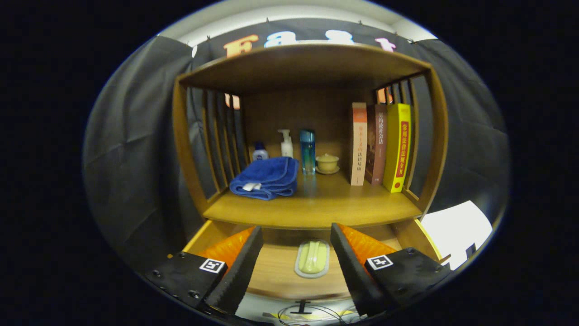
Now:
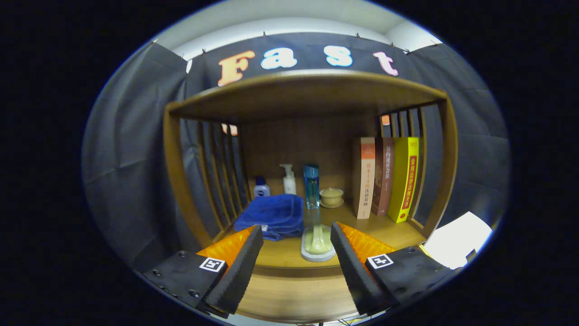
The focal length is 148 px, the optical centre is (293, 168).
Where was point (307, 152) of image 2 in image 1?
[305, 121]
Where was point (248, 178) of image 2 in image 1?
[248, 145]
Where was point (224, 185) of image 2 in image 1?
[224, 148]
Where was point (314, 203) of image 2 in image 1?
[310, 169]
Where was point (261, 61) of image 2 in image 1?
[264, 43]
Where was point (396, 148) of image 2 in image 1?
[389, 115]
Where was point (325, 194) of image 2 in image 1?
[321, 159]
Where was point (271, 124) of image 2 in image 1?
[271, 95]
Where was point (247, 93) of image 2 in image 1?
[246, 63]
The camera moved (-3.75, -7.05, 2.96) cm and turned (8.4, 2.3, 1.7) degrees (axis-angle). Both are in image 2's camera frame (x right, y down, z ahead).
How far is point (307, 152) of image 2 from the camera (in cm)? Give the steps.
Match in image 1: (305, 121)
Lens distortion: too large to triangulate
Depth by eye: about 61.8 cm
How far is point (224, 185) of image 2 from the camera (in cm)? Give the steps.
Match in image 1: (224, 148)
Lens distortion: too large to triangulate
Depth by eye: about 45.4 cm
